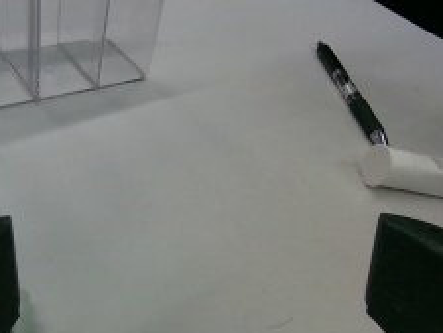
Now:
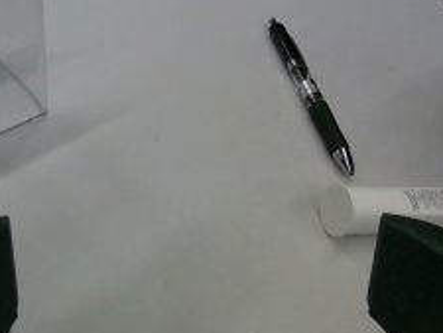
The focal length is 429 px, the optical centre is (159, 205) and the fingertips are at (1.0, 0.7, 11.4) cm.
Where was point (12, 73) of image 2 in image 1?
[121, 51]
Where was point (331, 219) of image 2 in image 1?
[371, 174]
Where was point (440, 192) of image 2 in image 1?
out of view
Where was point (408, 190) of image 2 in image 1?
[435, 157]
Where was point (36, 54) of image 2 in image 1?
[146, 39]
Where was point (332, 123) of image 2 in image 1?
[370, 113]
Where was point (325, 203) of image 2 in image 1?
[366, 165]
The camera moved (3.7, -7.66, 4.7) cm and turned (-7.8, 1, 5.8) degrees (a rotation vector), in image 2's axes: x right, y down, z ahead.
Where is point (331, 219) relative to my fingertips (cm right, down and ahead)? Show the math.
Match in image 1: (371, 174)
Lens distortion: small
Without the rotation = (371, 174) rotated by (7.8, -1, -5.8) degrees = (359, 94)
Shift in y = 94 - 219 = -125 px
Pixels from centre = 94 - 205 = -111 px
Depth = (focal length * move down - pixels from centre * move ahead) / shift = (429 * (-7.66) - (-111) * 4.7) / (-125) = (-3286.14 - (-521.7)) / (-125) = -2764.44 / (-125) = 22.1 cm
Right of the camera = (x - centre x) * depth / focal length = (331 - 159) * 22.1 / 429 = 8.9 cm
Down from the camera = (y - centre y) * depth / focal length = (219 - 205) * 22.1 / 429 = 0.7 cm
Offset = (right, down, depth) - fingertips = (8.9, 0.7, 22.1) - (1.0, 0.7, 11.4) = (7.9, 0.0, 10.7) cm
Would the fingertips close on that exact spot? no
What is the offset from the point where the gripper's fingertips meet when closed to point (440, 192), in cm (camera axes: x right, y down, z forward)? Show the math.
Match in image 1: out of view, so can't triangulate
Estimated depth ~ 22.1 cm
Right of the camera = (x - centre x) * depth / focal length = (440 - 159) * 22.1 / 429 = 14.5 cm
Down from the camera = (y - centre y) * depth / focal length = (192 - 205) * 22.1 / 429 = -0.7 cm
Offset = (right, down, depth) - fingertips = (14.5, -0.7, 22.1) - (1.0, 0.7, 11.4) = (13.5, -1.4, 10.7) cm
Would the fingertips close on that exact spot? no
